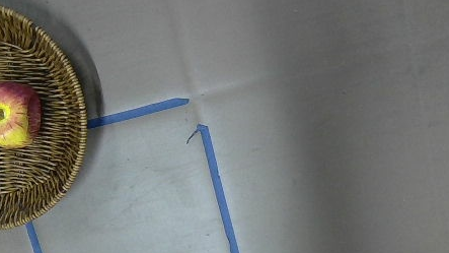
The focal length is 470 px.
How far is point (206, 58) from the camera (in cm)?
52.4
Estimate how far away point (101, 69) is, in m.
0.535
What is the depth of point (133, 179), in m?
0.555
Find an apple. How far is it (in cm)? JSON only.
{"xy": [6, 108], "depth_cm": 48.5}
